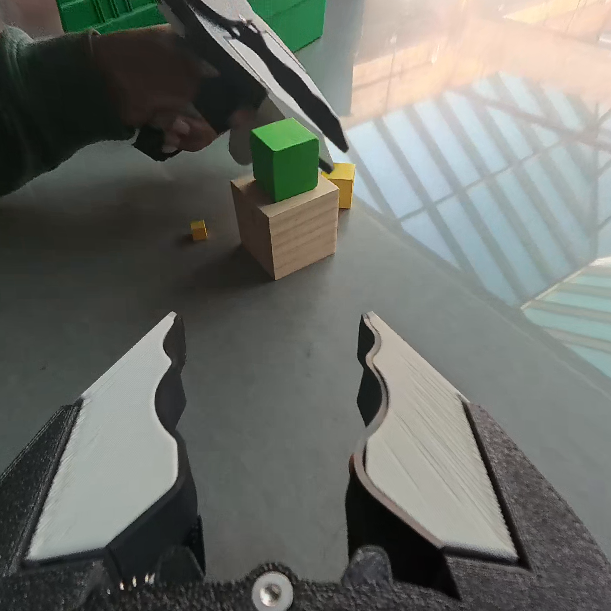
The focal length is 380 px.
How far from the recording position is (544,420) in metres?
0.192

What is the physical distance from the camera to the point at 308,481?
170 millimetres

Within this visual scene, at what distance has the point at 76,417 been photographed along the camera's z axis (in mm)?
80

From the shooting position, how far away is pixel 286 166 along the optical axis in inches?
8.81

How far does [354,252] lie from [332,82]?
31.0 centimetres

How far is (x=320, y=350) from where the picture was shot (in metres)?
0.222

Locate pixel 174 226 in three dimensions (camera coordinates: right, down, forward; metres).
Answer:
(-0.108, -0.062, 0.308)

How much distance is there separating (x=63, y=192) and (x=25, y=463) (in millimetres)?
352

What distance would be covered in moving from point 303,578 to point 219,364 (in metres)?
0.117

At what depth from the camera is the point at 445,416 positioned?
87 mm

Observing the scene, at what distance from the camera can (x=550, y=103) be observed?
1.421 ft

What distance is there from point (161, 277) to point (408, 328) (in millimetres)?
173

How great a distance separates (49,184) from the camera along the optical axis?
0.355 metres

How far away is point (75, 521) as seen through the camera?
0.187ft

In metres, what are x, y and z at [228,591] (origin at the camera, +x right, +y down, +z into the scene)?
(-0.011, 0.040, 0.047)

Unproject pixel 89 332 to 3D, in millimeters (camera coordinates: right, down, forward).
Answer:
(-141, 18, 233)
